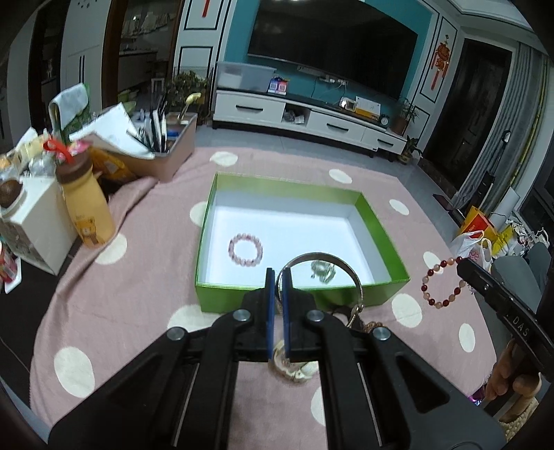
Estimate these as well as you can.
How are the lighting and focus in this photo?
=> Bright, even light and mostly sharp
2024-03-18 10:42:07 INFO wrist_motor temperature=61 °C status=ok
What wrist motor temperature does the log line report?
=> 61 °C
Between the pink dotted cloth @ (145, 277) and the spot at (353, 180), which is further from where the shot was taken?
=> spot at (353, 180)
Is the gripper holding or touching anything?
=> It appears to be holding a thin, dark ring-shaped loop between its tips.
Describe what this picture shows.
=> A black gripper reaches over a table covered with a spotted cloth, where a green and white open box has bracelet-like rings in and around it, with a living room and a wall-mounted TV behind.
